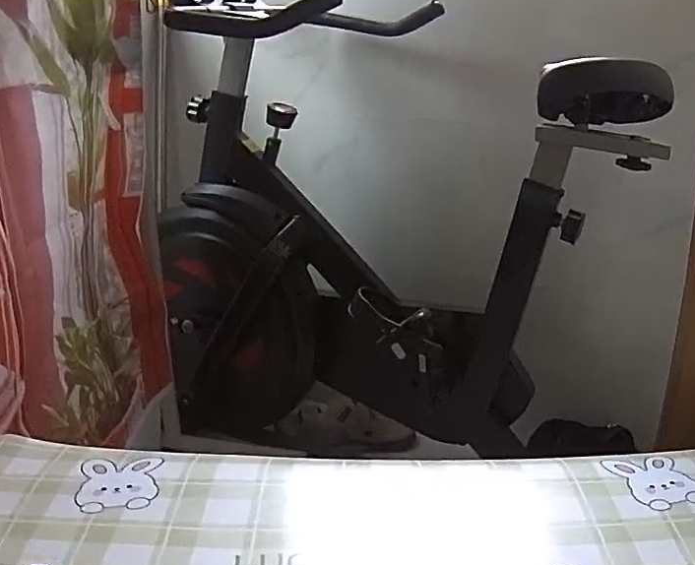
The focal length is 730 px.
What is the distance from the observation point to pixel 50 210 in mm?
913

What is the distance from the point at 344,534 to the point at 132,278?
0.839 meters

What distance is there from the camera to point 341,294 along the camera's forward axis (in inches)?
50.73

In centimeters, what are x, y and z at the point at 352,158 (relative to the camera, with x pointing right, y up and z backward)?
(1.3, 25.9, -152.7)

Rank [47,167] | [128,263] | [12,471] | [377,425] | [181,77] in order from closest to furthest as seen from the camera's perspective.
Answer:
[12,471]
[47,167]
[128,263]
[377,425]
[181,77]

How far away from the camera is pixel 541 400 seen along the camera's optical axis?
149.5 cm

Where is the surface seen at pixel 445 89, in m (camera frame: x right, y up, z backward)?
(0.191, 0.380, -1.397)

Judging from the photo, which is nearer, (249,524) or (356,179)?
(249,524)

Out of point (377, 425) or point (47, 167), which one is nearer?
point (47, 167)

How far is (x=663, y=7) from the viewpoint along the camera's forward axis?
119.1cm

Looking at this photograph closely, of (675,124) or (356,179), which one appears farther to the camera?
(356,179)

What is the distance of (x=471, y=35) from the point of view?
133.9 centimetres

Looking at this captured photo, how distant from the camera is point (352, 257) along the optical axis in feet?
4.146

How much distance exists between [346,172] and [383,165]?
85mm

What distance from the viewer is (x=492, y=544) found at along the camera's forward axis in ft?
1.654

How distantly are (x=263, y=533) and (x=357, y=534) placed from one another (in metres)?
0.070

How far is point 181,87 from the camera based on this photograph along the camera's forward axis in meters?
1.616

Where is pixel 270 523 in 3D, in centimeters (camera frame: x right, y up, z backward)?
(-5.7, -17.9, -52.9)

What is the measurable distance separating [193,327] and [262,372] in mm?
167

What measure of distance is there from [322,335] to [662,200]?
699 millimetres

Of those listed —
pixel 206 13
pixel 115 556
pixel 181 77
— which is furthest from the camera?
pixel 181 77

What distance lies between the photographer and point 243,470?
59.9cm

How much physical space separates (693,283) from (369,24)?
2.829 feet
